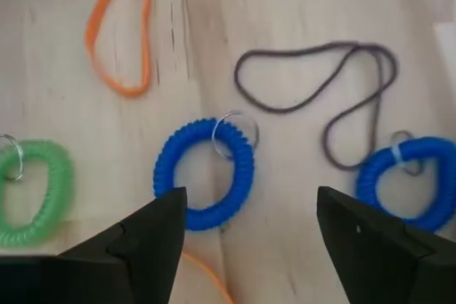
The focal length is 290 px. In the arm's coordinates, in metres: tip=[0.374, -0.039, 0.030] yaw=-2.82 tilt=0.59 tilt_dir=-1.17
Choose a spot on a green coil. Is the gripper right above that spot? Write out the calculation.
Green coil: pixel (8, 236)
Where the gripper would land: (252, 206)
Offset right in the picture ≈ -0.119 m
Offset up in the picture ≈ -0.014 m
Picture right, in the arm's axes = (cos(yaw), sin(yaw)) = (cos(-2.82), sin(-2.82)) = (-0.949, -0.316)
Picture up, in the arm's axes = (-sin(yaw), cos(yaw)) = (0.316, -0.949)
Move = offset right · picture right + offset up · picture up = -0.119 · (-0.949, -0.316) + (-0.014) · (0.316, -0.949) = (0.109, 0.051) m
New position = tip + move = (0.374, -0.039) + (0.109, 0.051) = (0.483, 0.012) m
Distance to move = √(0.109² + 0.051²) = 0.120 m
Lined up (within 0.02 m)? 0.120 ≥ 0.02, so no
